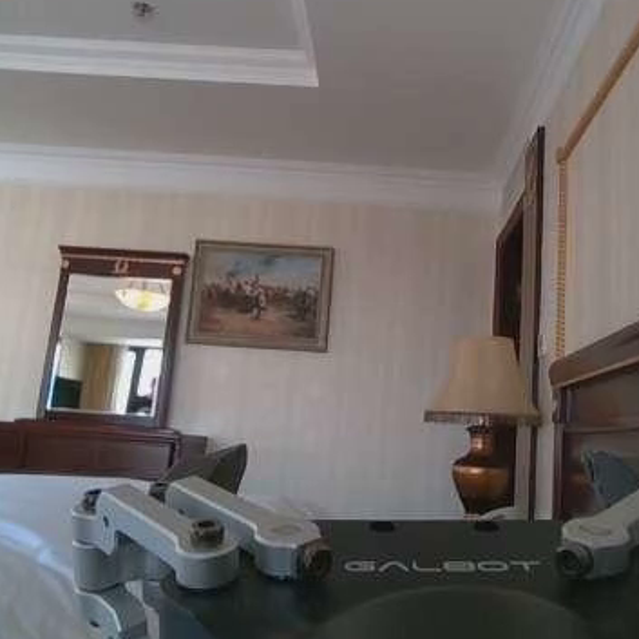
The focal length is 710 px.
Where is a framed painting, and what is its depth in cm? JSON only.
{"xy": [259, 295], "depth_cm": 401.3}
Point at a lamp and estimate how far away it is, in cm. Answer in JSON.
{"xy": [486, 395], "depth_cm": 252.0}
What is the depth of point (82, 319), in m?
3.953
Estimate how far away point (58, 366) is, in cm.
390.0
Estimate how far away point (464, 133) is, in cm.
363.6
